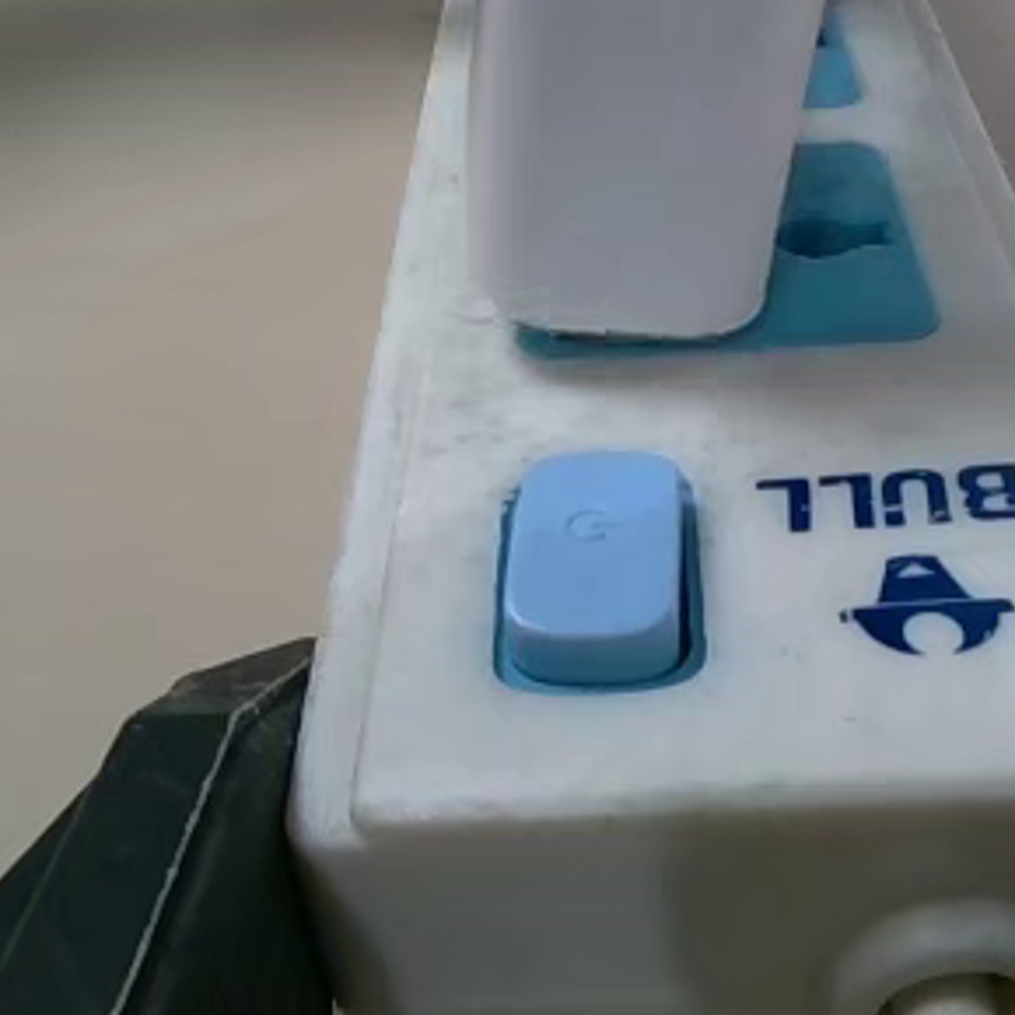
Q1. If you ran np.flipud on the photo, which side would the power strip at pixel <946, 740> appear on, right or left?
A. left B. right
A1. B

Q2. Scanning the photo from left to right, which object comes up first: the blue switch at pixel <596, 530> or the power strip at pixel <946, 740>?
A. the power strip B. the blue switch
A2. B

